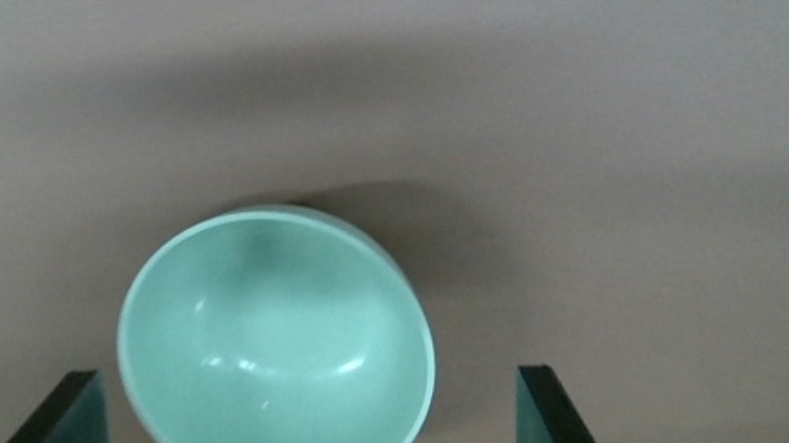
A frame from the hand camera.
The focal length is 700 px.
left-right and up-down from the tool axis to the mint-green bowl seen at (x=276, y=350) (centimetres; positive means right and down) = -2.8, 7.0
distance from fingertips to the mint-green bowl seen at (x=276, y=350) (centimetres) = 18.4
